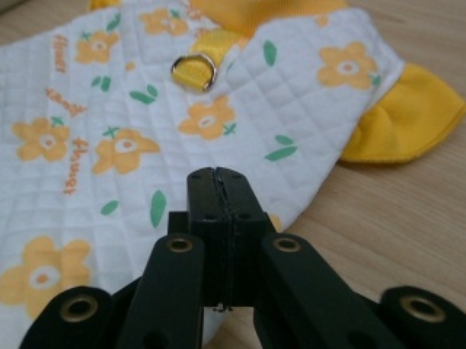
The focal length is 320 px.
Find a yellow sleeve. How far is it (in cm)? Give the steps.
Position in the image: (407, 124)
Edge pixels: (374, 104), (427, 150)
Size in the image = √((427 - 374)² + (150 - 104)²) = 70 px
Physical size ≈ 3.0 cm
Distance from the camera = focal length × physical size / size in the image = 320 × 3.0 / 70 = 13.7 cm
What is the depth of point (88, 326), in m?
0.05
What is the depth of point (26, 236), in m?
0.12
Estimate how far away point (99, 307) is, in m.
0.06
